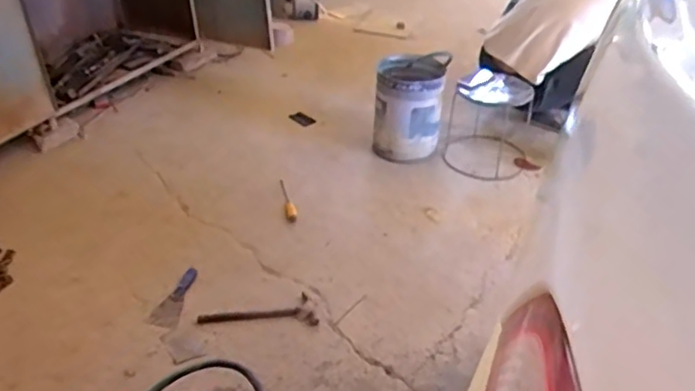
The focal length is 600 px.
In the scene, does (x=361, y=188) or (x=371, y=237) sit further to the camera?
(x=361, y=188)

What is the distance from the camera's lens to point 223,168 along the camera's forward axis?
7.699 ft

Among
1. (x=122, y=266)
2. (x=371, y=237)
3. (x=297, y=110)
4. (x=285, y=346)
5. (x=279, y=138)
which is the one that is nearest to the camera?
(x=285, y=346)

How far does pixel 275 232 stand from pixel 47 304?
0.71 metres

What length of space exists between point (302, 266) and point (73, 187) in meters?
0.93

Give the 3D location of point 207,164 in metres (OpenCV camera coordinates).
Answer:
(-0.543, -0.118, 2.338)

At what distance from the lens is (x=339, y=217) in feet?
6.85

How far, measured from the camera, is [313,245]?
199.1 cm

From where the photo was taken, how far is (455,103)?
2.58 meters

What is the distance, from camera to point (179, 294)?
176.4cm

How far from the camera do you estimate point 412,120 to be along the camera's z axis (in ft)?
7.72

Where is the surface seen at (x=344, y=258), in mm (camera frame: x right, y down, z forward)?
(-11, 203, 1944)

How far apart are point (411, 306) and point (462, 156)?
0.91 metres

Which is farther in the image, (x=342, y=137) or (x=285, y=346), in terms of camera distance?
(x=342, y=137)

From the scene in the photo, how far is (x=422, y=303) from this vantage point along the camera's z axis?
1742 millimetres

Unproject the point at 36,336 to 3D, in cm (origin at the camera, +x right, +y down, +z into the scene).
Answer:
(-84.4, 38.4, 164.1)

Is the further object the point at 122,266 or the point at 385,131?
the point at 385,131

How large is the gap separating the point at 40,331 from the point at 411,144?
1.45 metres

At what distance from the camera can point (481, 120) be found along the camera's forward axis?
2554mm

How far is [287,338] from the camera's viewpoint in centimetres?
164.9

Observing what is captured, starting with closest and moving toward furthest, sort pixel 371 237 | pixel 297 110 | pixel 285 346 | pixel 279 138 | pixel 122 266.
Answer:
pixel 285 346 < pixel 122 266 < pixel 371 237 < pixel 279 138 < pixel 297 110

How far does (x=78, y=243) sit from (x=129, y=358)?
0.53 metres

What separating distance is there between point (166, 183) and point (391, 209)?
82.9 centimetres
